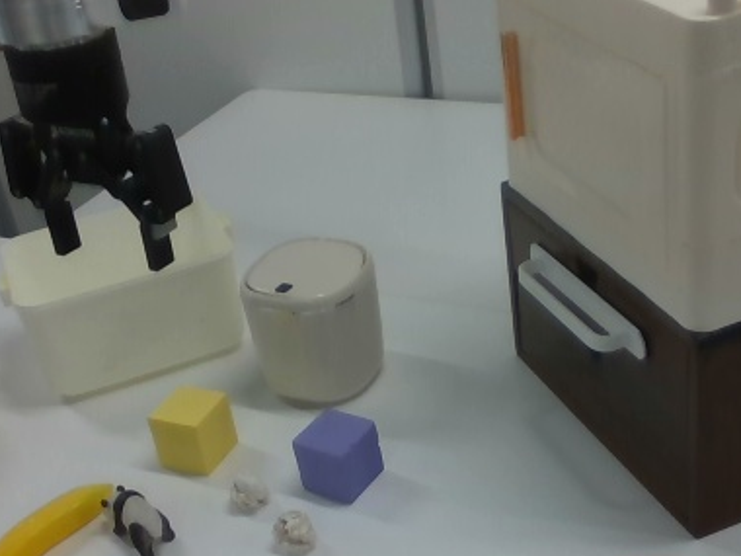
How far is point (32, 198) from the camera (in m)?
0.883
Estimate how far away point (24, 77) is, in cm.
78.0
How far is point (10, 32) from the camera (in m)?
0.758
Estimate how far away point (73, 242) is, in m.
0.899
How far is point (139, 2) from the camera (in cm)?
77.2
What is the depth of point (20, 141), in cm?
85.7
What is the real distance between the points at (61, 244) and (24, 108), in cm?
12.4
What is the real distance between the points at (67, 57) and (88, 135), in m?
0.061
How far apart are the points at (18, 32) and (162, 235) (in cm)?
16.4
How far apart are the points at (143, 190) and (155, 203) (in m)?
0.032
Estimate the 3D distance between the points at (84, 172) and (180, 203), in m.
0.075
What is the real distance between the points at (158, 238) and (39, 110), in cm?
11.7
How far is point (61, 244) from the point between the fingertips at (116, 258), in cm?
4.6
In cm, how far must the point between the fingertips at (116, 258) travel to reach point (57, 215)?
5.5
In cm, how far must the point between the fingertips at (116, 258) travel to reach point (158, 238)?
6.1
